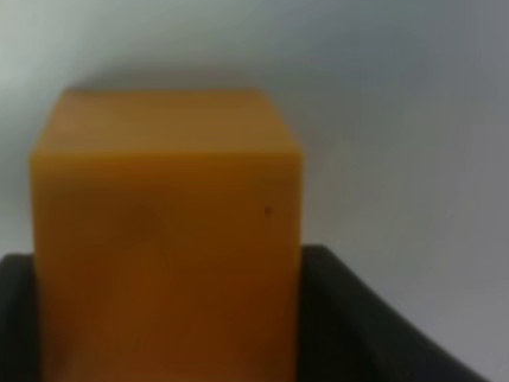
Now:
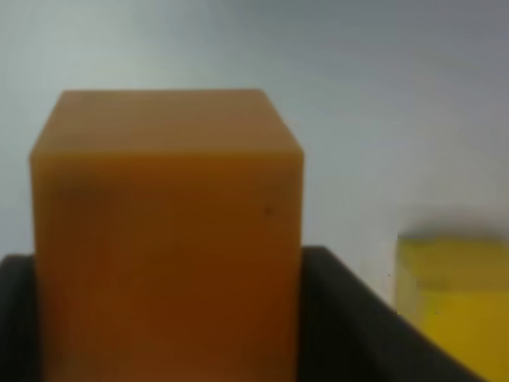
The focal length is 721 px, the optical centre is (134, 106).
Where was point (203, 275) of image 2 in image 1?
moved
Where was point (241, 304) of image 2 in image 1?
moved
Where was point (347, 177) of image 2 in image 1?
out of view
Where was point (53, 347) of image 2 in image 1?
moved
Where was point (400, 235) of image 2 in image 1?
out of view
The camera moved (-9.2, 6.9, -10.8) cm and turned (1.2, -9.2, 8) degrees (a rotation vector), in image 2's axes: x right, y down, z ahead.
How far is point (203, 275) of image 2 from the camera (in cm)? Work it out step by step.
Match in image 1: it moved, so can't triangulate
Depth by eye ≈ 10.9 cm
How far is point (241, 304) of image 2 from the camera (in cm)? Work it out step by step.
Match in image 1: it moved, so can't triangulate
Depth by eye ≈ 11.1 cm
